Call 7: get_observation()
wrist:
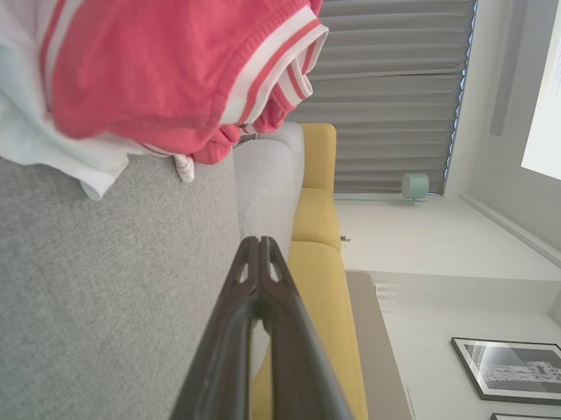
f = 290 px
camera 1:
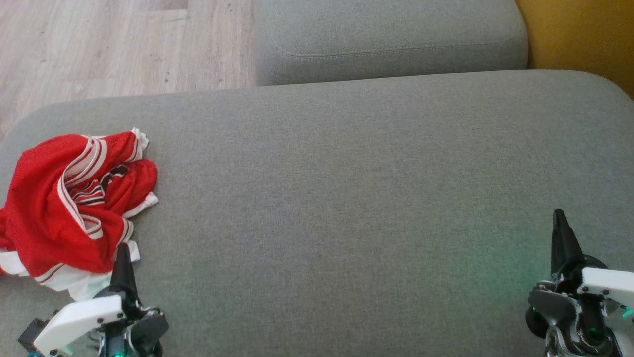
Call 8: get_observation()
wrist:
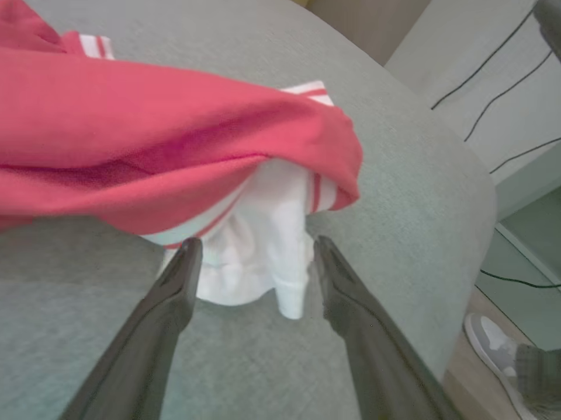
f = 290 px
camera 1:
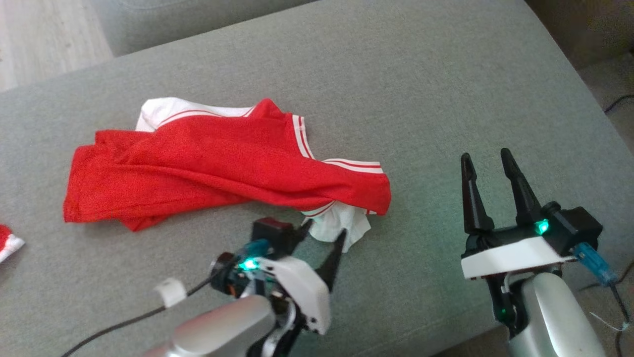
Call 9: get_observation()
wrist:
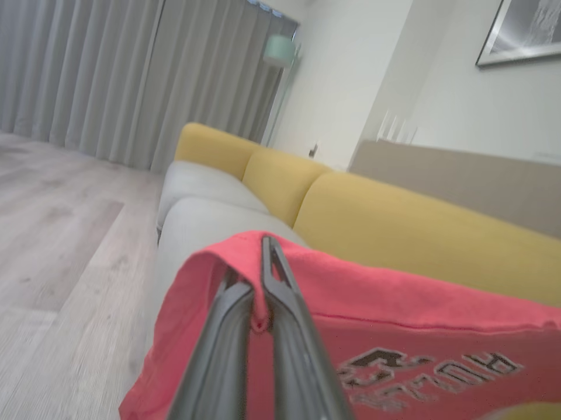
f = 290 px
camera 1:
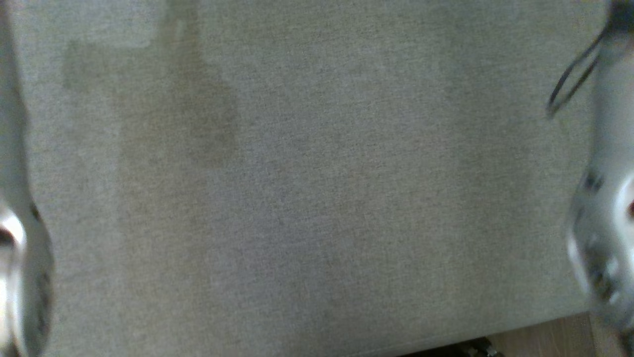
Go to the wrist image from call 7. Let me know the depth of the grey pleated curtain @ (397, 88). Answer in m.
Roughly 3.39 m from the viewpoint.
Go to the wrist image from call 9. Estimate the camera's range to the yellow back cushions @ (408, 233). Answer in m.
The camera is 0.86 m from the yellow back cushions @ (408, 233).
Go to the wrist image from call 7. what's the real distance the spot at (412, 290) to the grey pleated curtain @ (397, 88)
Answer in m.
Approximately 2.38 m.
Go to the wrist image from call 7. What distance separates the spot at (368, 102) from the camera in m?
3.47 m or so.
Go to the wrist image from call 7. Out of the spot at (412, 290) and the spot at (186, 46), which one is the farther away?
The spot at (412, 290) lies farther out.
